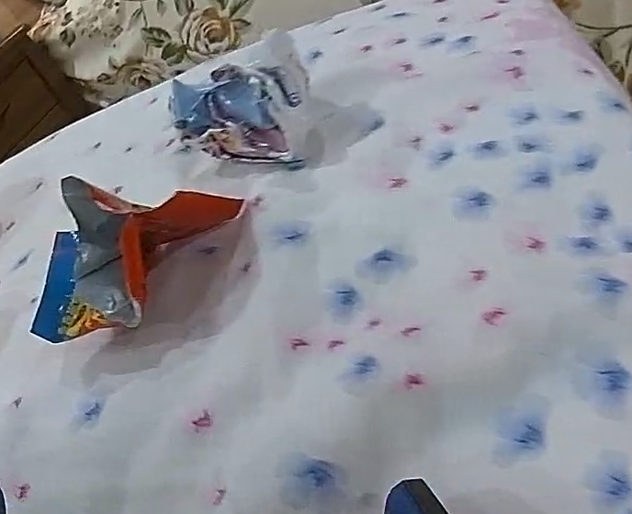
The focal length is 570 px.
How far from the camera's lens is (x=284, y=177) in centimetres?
23.2

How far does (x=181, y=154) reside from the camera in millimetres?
286

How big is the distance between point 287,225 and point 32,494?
13.3 centimetres

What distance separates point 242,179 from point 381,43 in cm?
11.5

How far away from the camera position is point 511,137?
0.198 meters

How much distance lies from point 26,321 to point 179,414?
12.0 centimetres

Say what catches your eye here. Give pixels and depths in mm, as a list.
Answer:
- crumpled blue wrapper (246,113): 234 mm
- flower-print bed cover (454,344): 147 mm

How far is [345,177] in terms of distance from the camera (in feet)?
0.716

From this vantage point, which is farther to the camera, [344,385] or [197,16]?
[197,16]

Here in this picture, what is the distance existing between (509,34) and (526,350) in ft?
0.555

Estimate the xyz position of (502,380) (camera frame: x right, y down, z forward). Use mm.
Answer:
(48, 29, 136)

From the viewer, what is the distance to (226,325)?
18.7 centimetres

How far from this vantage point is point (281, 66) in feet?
0.735

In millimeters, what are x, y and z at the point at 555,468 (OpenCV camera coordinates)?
(57, 45, 116)

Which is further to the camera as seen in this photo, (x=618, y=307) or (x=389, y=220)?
(x=389, y=220)

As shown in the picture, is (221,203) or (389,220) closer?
(389,220)

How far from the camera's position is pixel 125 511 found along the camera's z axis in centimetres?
14.6

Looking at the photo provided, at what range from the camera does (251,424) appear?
0.154m
